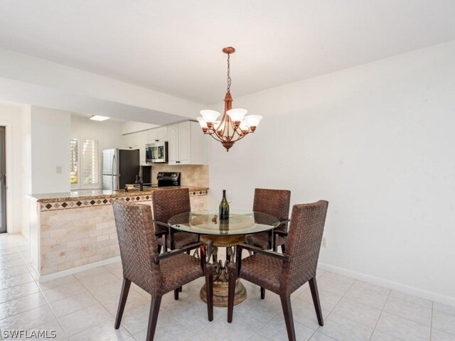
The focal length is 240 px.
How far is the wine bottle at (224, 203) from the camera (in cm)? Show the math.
Edge pixels: (224, 189), (223, 220)
Real size ≈ 30.8 cm
Size in pixels = √((224 - 223)² + (220 - 189)²) = 31 px
Distance from the camera = focal length · real size / size in pixels = 240 · 30.8 / 31 = 238.5 cm
